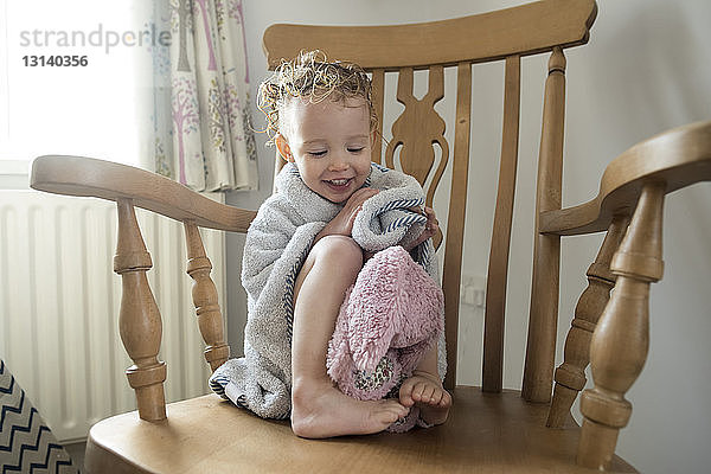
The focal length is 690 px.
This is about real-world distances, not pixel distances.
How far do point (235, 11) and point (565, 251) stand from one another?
101cm

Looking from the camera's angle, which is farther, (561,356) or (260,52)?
(260,52)

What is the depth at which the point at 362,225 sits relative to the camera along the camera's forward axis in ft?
2.90

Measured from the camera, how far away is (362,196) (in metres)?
0.96

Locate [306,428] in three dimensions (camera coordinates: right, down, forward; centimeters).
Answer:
(-5, 21, 76)

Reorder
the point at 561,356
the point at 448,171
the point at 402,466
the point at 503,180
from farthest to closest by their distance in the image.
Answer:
the point at 448,171 → the point at 561,356 → the point at 503,180 → the point at 402,466

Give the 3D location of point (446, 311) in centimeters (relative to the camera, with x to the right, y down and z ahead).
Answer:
(15, 12, 111)

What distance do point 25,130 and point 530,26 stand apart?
1.25m

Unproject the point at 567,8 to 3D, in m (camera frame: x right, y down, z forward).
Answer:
(0.33, -0.35, 1.06)

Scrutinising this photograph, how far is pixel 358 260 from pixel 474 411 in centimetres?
26

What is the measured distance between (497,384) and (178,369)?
92cm

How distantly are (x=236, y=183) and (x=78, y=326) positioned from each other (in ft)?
1.63

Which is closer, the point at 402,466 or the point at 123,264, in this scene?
the point at 402,466

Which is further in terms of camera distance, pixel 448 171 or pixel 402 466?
pixel 448 171

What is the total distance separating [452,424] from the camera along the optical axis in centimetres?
85

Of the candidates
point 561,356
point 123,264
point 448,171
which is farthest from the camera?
point 448,171

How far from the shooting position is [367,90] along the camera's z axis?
98cm

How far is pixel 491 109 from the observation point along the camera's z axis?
148 cm

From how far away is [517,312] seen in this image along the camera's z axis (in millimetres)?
1418

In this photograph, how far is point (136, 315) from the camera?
81cm

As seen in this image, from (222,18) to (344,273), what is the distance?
3.52ft

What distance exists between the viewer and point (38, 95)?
5.60 feet

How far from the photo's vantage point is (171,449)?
28.3 inches
